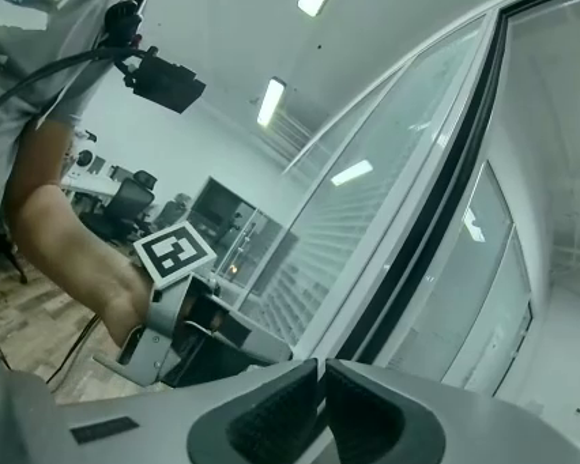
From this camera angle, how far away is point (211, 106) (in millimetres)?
4218

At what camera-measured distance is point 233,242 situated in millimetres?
4431

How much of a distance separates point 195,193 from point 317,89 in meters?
3.025

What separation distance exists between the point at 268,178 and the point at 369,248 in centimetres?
454.1

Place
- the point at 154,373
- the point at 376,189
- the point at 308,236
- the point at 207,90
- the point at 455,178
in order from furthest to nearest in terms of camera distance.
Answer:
1. the point at 207,90
2. the point at 308,236
3. the point at 376,189
4. the point at 455,178
5. the point at 154,373

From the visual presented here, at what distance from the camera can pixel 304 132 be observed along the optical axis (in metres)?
3.660

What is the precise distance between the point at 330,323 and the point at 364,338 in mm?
39

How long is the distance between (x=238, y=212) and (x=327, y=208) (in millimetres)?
4201

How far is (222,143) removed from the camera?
14.219 feet

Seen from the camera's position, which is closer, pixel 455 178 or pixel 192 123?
pixel 455 178

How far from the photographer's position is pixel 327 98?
10.013ft

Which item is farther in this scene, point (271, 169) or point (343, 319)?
point (271, 169)

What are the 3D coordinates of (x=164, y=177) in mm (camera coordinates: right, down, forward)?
(-2617, -1169, 4069)

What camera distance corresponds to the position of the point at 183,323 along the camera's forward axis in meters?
0.183

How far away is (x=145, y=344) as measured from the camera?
0.506 ft

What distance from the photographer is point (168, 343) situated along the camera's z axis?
0.521 feet

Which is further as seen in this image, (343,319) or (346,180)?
(346,180)

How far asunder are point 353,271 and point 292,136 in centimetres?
412.7

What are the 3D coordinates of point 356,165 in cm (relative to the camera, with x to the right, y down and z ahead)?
(16.3, -17.4, 50.3)

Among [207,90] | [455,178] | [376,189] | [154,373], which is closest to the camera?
[154,373]

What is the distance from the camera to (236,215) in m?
4.487

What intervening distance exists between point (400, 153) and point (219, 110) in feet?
16.203

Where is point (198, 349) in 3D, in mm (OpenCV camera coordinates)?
(-97, 114, 183)
